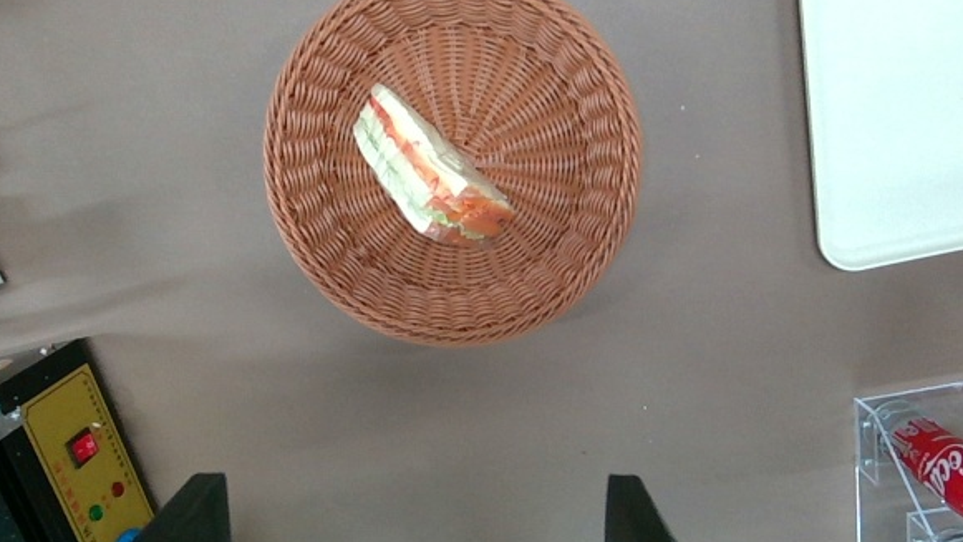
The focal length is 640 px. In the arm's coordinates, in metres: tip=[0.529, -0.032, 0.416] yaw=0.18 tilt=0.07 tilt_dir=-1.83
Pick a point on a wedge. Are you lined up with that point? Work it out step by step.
Wedge: at (430, 171)
Where the gripper would land: (468, 229)
Error right in the image ≈ -0.023 m
Error up in the image ≈ 0.059 m
Image right, in the arm's axes = (cos(yaw), sin(yaw)) = (cos(0.18), sin(0.18)) = (0.984, 0.179)
Image up, in the arm's axes = (-sin(yaw), cos(yaw)) = (-0.179, 0.984)
Move = error right * image right + error up * image up = -0.023 * (0.984, 0.179) + 0.059 * (-0.179, 0.984) = (-0.033, 0.054) m
Goal = tip + move = (0.529, -0.032) + (-0.033, 0.054) = (0.496, 0.022) m
Length of the move = sqrt((-0.033)^2 + 0.054^2) = 0.063 m
Lined up (within 0.02 m)? 0.063 >= 0.02, so no
